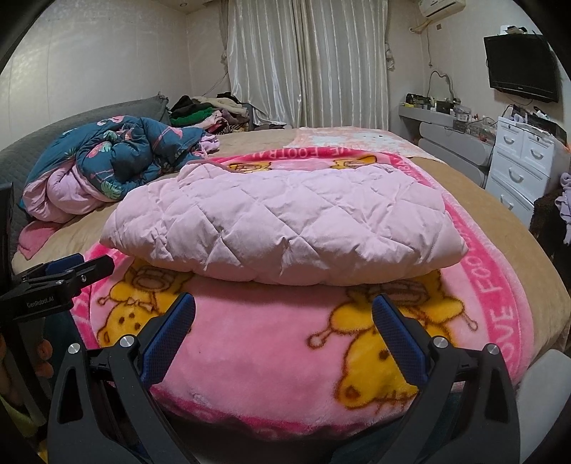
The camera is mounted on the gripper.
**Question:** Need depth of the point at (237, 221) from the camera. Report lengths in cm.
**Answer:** About 27.0 cm

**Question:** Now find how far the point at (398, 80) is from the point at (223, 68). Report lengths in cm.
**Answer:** About 243.7 cm

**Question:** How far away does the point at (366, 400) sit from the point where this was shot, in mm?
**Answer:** About 161 mm

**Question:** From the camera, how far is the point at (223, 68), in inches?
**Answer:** About 92.3 in

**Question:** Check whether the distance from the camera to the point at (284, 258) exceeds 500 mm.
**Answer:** No

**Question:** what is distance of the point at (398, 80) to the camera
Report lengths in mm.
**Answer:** About 2144 mm

